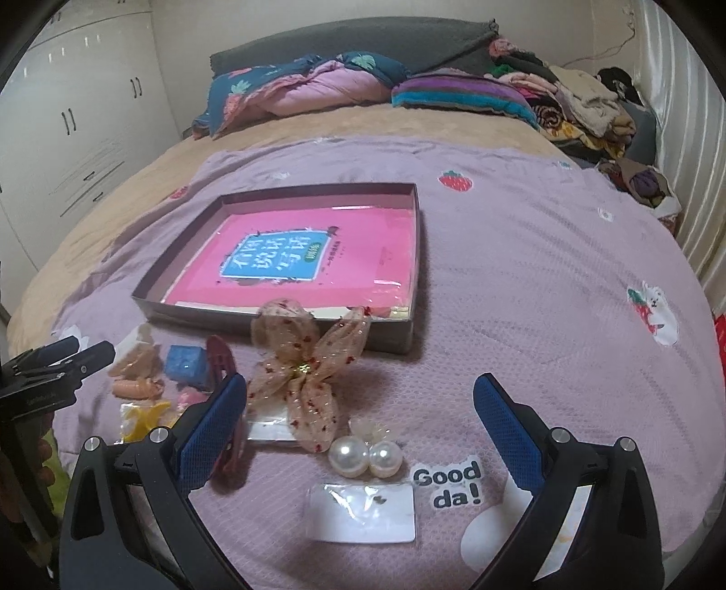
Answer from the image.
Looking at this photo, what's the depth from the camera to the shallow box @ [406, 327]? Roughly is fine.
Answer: 19 centimetres.
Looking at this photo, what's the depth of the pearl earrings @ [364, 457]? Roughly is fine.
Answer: 14 centimetres.
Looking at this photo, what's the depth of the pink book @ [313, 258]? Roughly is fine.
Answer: 30 centimetres.
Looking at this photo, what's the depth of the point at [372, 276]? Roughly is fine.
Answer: 27 centimetres.
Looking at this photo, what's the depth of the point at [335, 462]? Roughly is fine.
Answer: 14 centimetres.
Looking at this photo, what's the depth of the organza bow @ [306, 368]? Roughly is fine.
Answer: 18 centimetres.
